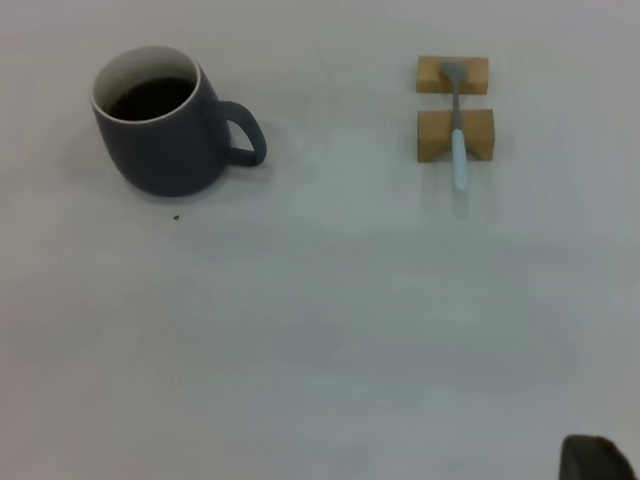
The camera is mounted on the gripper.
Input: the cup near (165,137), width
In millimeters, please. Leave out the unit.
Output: 92
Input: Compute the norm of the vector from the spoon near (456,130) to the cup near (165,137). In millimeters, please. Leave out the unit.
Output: 225
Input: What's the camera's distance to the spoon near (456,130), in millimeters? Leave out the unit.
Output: 576
